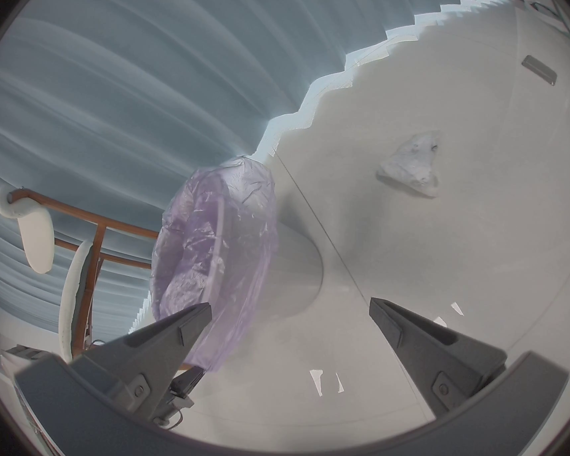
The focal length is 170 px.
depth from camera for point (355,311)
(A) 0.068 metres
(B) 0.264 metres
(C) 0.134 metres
B
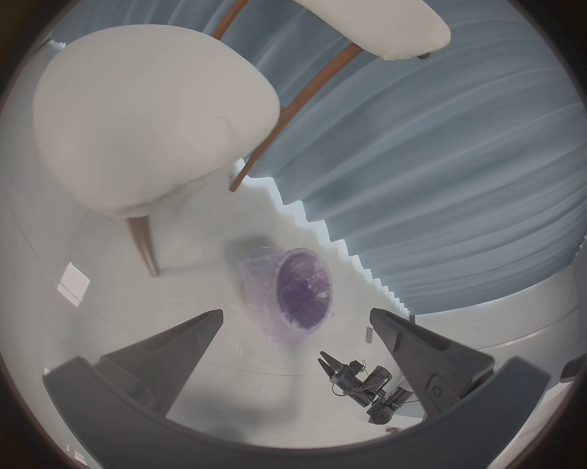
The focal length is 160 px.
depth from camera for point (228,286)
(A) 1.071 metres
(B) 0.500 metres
B
